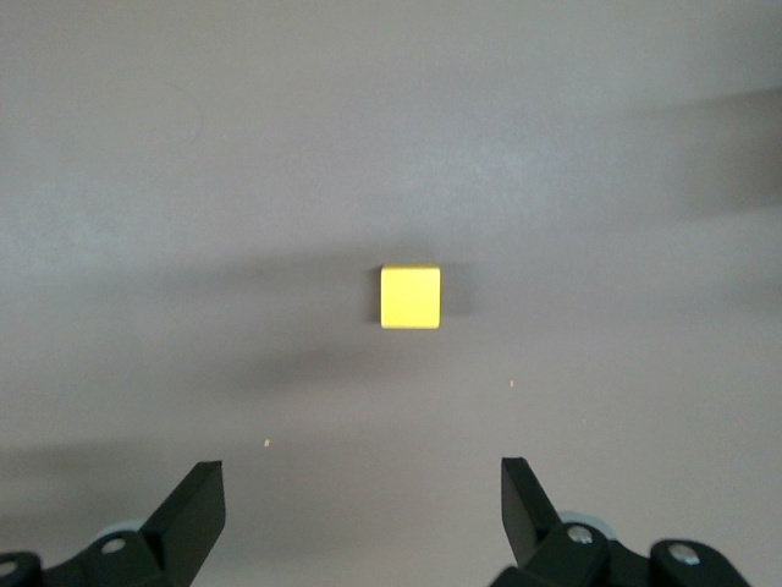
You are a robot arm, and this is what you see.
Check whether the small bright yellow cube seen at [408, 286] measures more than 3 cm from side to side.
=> Yes
